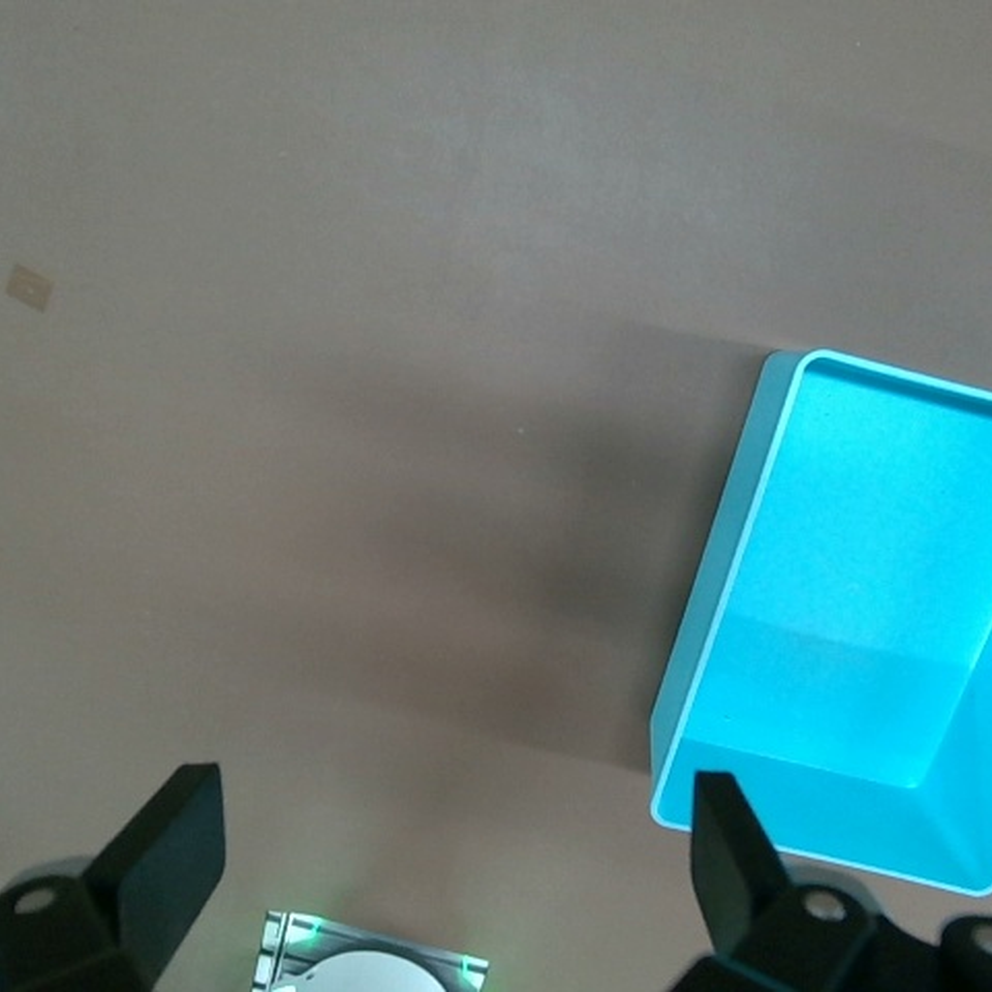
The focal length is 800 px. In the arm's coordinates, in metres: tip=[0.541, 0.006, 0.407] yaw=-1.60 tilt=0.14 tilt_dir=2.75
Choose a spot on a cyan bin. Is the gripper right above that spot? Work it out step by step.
Cyan bin: at (720, 600)
Where the gripper would land: (526, 439)
Offset right in the image ≈ 0.116 m
Offset up in the image ≈ -0.077 m
Image right, in the arm's axes = (cos(yaw), sin(yaw)) = (cos(-1.60), sin(-1.60)) = (-0.029, -1.000)
Image up, in the arm's axes = (-sin(yaw), cos(yaw)) = (1.000, -0.029)
Move = offset right * image right + offset up * image up = 0.116 * (-0.029, -1.000) + (-0.077) * (1.000, -0.029) = (-0.080, -0.114) m
Goal = tip + move = (0.541, 0.006) + (-0.080, -0.114) = (0.461, -0.108) m
Length of the move = sqrt((-0.080)^2 + (-0.114)^2) = 0.139 m
Lined up (within 0.02 m)? 0.139 >= 0.02, so no
